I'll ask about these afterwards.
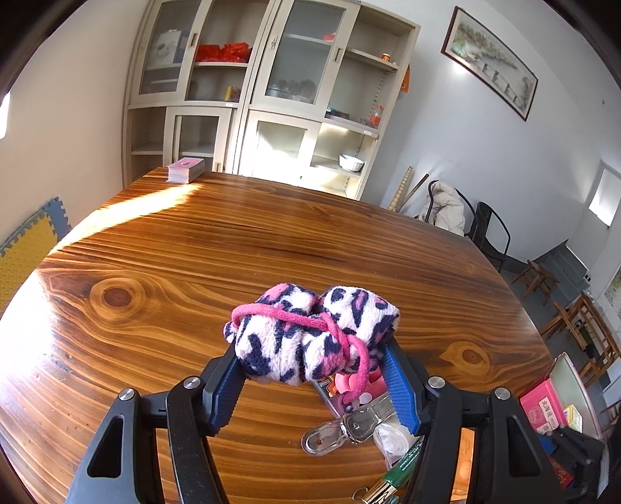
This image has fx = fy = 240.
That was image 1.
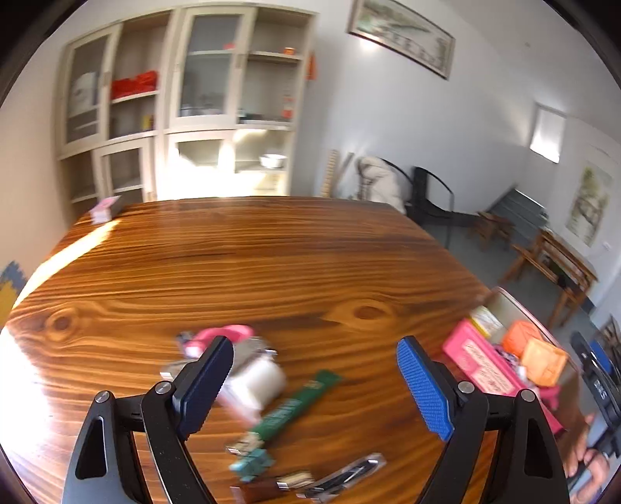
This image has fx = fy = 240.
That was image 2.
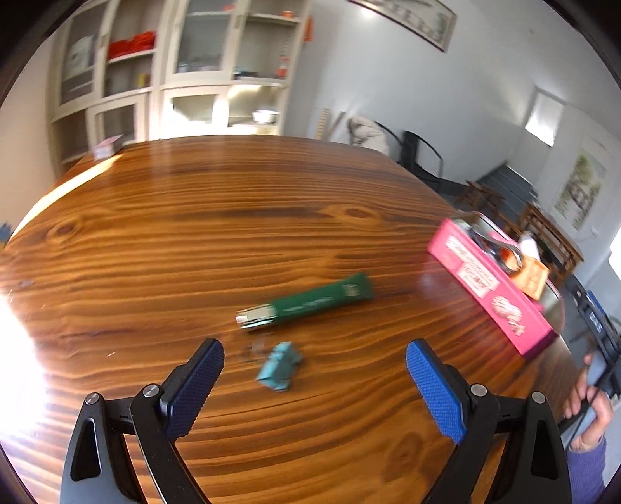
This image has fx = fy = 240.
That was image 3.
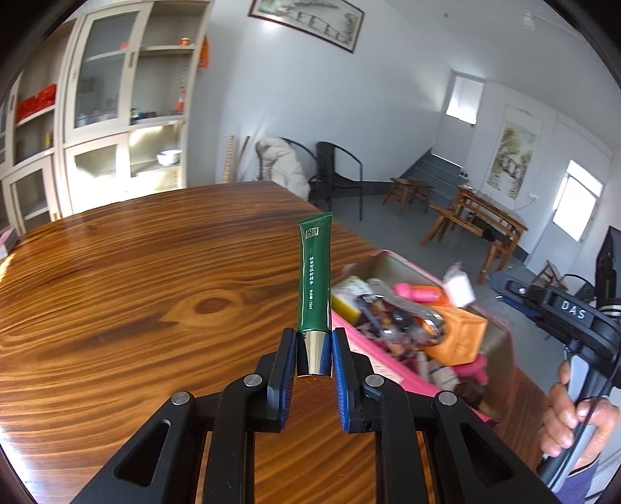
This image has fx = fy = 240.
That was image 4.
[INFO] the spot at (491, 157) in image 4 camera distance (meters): 2.973
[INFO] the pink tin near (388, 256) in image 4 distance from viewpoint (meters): 0.358
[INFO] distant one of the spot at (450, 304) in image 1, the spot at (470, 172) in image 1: spot at (470, 172) in image 1
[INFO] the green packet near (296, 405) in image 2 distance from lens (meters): 0.191
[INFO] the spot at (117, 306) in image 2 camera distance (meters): 0.246
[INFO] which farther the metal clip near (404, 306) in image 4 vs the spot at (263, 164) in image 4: spot at (263, 164) in image 4
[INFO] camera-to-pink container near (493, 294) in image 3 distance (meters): 0.247
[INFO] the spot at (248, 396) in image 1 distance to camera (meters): 0.174
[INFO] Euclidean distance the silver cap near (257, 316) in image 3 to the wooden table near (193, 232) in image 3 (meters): 0.145
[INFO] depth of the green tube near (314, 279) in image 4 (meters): 0.137
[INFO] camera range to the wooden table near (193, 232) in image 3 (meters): 0.247
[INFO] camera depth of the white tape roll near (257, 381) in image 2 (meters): 0.183
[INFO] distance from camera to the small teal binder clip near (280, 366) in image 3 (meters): 0.153
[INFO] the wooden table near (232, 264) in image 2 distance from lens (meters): 0.364
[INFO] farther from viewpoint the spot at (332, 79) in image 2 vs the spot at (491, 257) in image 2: spot at (491, 257) in image 2
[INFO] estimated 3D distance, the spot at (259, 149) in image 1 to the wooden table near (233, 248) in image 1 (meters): 1.227
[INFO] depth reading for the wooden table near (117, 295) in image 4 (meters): 0.246
